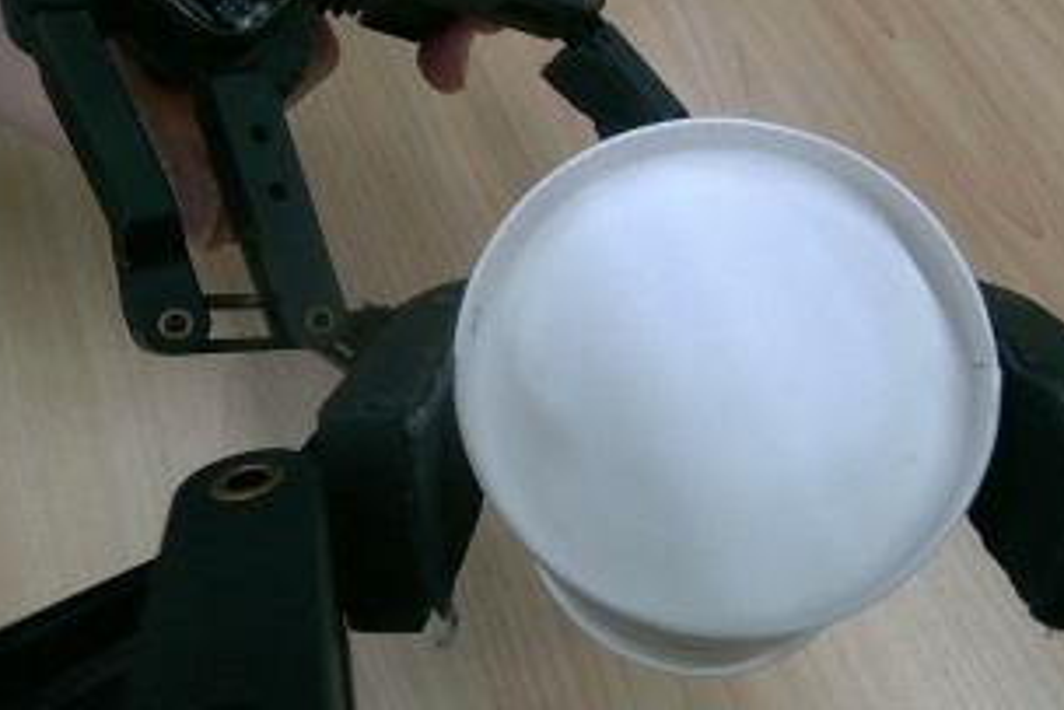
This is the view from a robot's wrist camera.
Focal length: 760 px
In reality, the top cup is 2.1 in wide.
